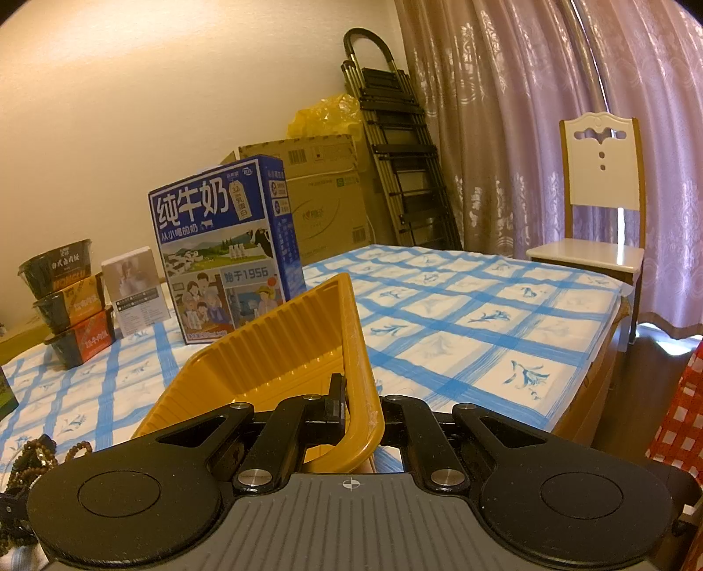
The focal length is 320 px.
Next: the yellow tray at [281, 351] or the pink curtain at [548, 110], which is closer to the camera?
the yellow tray

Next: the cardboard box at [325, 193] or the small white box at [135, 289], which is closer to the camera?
the small white box

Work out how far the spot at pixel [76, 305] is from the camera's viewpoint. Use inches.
20.8 inches

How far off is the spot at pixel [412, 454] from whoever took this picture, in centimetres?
6.7 centimetres

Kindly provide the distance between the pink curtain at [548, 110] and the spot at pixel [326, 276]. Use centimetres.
125.5 centimetres

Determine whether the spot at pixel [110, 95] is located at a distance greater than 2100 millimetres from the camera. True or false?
false

